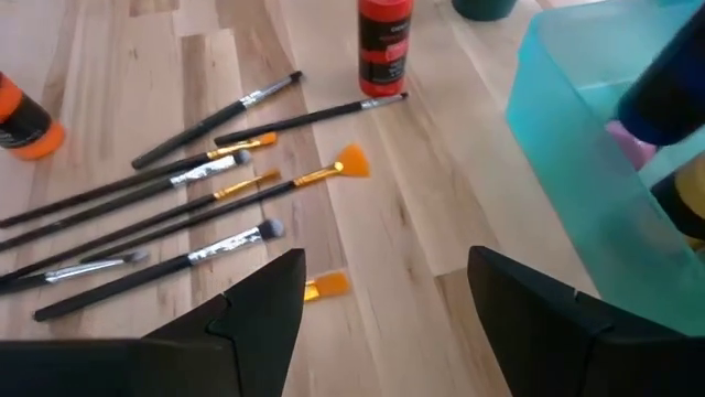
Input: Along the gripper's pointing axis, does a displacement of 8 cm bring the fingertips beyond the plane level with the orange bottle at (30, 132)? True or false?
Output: False.
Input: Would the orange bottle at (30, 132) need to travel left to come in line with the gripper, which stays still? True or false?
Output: False.
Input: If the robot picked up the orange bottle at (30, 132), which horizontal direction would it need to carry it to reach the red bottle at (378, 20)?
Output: right
